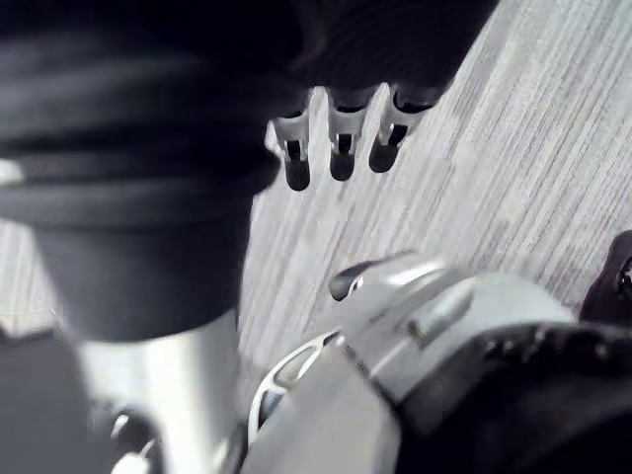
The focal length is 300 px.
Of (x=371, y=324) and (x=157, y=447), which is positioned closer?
(x=157, y=447)

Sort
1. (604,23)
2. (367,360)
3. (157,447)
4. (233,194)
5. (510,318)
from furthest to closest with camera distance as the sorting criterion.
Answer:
(604,23)
(510,318)
(367,360)
(157,447)
(233,194)

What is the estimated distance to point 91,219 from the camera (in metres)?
0.047

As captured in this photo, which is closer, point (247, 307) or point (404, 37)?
point (404, 37)

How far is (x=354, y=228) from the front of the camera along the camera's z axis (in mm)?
629

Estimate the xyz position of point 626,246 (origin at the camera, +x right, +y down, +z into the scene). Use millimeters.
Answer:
(533, -6, 490)

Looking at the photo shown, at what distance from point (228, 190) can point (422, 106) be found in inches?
3.65

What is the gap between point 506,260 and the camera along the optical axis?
55.3 cm

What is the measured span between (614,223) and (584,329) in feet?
1.948

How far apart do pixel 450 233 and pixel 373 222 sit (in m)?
0.149

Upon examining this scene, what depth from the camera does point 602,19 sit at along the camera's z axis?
1.549ft

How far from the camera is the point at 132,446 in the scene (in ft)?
0.274

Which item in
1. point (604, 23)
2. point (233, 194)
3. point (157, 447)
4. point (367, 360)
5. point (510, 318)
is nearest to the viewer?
point (233, 194)

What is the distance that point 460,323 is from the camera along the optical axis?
0.125 m

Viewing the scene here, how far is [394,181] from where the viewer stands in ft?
1.985

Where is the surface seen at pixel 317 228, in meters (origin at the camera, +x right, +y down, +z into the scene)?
(0.018, -0.046, 0.654)

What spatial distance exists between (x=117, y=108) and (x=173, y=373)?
55 mm

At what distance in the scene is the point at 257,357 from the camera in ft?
2.349

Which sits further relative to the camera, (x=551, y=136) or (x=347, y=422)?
(x=551, y=136)

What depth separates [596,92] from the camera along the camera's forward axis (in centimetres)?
49.0

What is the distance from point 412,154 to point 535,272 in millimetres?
314

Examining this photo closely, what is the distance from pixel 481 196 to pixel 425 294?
0.507 meters

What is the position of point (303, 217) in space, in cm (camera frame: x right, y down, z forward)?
(-1.2, -7.2, 66.4)
